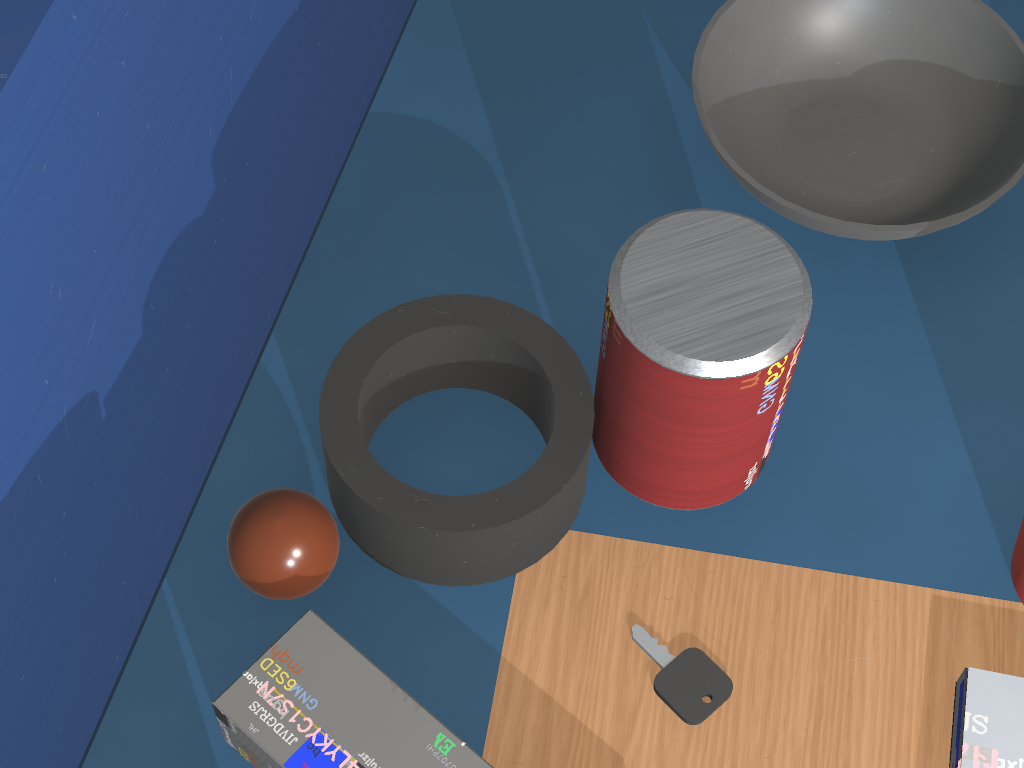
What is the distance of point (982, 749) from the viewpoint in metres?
0.651

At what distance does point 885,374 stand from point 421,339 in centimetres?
20.0

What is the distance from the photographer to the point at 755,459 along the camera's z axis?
69.8 centimetres

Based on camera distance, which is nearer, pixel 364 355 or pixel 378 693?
pixel 378 693

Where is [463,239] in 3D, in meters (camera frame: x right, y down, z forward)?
(-0.021, -0.064, 0.785)

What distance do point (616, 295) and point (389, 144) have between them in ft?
0.687

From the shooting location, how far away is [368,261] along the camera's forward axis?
2.552 feet

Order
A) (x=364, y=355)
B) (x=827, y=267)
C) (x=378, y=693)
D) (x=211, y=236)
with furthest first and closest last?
(x=211, y=236), (x=827, y=267), (x=364, y=355), (x=378, y=693)

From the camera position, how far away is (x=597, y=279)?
776 millimetres

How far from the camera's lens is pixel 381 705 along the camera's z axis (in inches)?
24.86

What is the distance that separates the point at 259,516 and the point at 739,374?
0.186 m

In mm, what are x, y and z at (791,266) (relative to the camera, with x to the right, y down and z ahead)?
(101, -43, 647)

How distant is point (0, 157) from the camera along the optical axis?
61.7cm

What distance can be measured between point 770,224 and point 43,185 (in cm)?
31.8

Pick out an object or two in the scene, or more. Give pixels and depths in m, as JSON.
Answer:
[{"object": "can", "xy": [697, 356], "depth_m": 0.626}]

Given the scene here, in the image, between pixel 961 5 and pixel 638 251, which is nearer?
pixel 638 251

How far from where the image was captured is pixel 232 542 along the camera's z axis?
671mm

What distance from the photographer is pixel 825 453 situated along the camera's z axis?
733 mm
